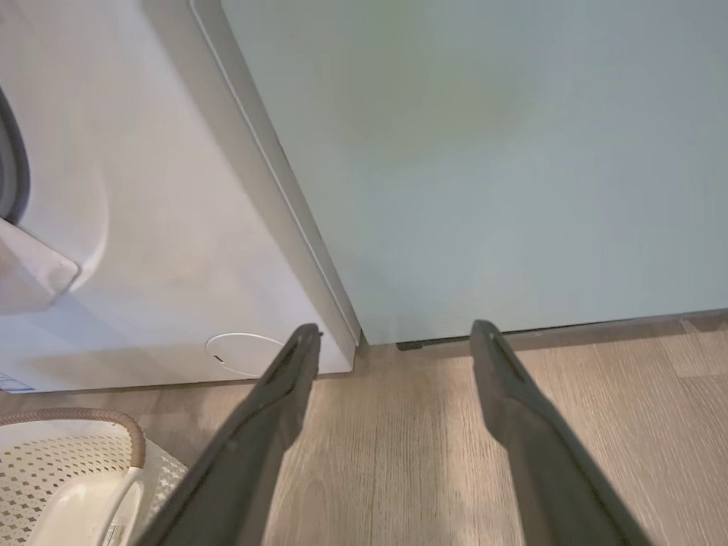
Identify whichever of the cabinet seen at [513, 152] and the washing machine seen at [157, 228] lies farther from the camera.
The washing machine
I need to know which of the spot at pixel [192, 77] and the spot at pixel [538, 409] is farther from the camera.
The spot at pixel [192, 77]
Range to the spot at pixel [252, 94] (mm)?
237mm
